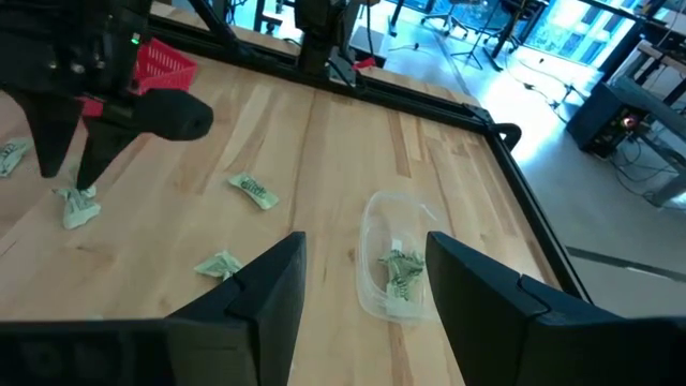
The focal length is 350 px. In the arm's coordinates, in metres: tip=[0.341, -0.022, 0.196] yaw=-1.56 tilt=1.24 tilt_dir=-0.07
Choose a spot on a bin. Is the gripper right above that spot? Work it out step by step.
Bin: at (369, 214)
Where the gripper would land: below the picture
Offset right in the picture ≈ 0.074 m
Offset up in the picture ≈ 0.240 m
Picture right, in the arm's axes = (cos(yaw), sin(yaw)) = (cos(-1.56), sin(-1.56)) = (0.011, -1.000)
Picture up, in the arm's axes = (-sin(yaw), cos(yaw)) = (1.000, 0.011)
Move = offset right * picture right + offset up * picture up = 0.074 * (0.011, -1.000) + 0.240 * (1.000, 0.011) = (0.241, -0.071) m
Target = tip + move = (0.341, -0.022) + (0.241, -0.071) = (0.582, -0.093) m
Distance to move = sqrt(0.241^2 + (-0.071)^2) = 0.251 m
Lined up (within 0.02 m)? 0.251 >= 0.02, so no
